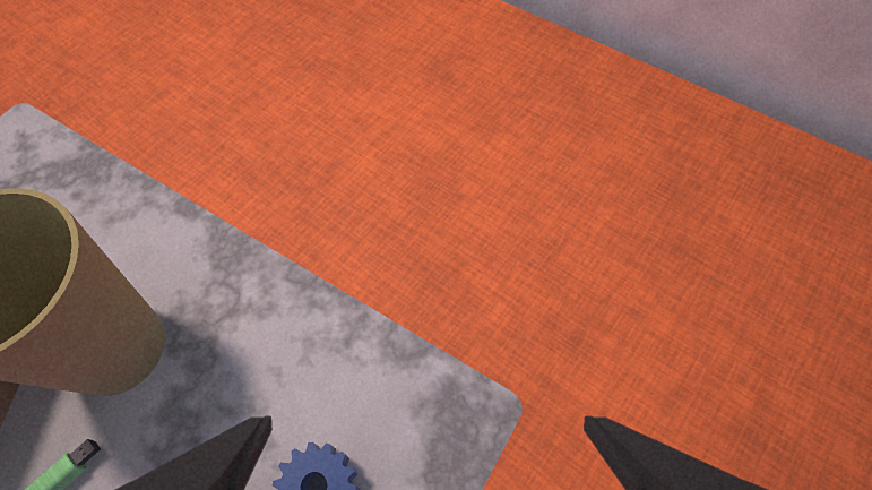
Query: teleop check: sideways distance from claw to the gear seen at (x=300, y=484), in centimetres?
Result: Something like 6.0 cm left.
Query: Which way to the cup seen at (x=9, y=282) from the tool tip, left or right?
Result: Left, that's it.
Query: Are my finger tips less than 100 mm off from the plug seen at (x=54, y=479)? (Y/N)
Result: N
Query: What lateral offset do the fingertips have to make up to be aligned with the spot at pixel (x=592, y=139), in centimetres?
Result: Best guess: 13.7 cm right.
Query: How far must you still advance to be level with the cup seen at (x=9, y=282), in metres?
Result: I'd say 0.116 m.
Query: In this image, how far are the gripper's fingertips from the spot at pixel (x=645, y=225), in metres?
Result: Close to 0.252 m.
